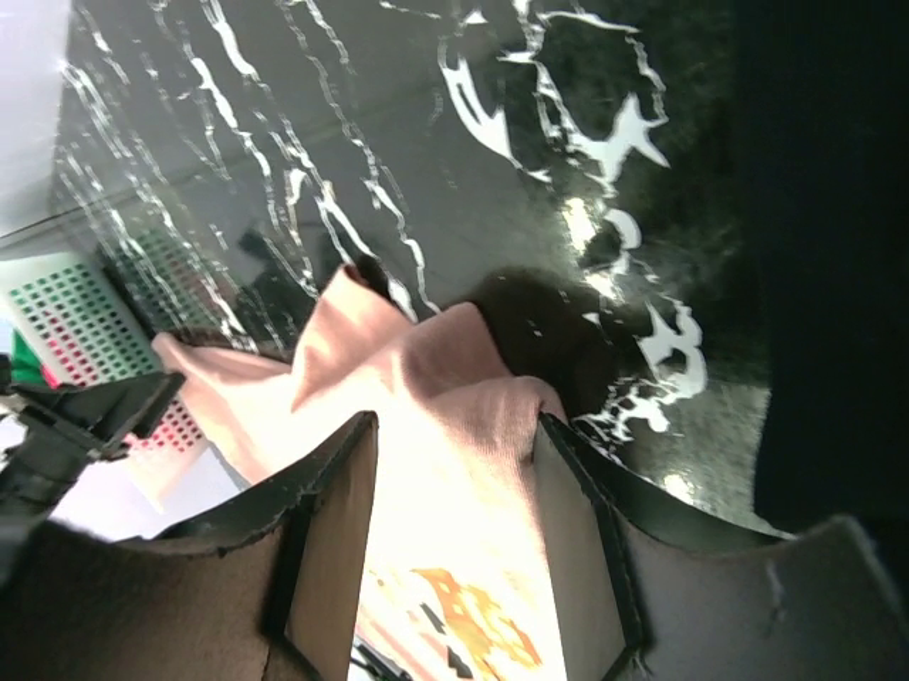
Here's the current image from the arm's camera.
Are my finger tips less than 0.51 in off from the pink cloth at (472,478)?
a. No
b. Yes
a
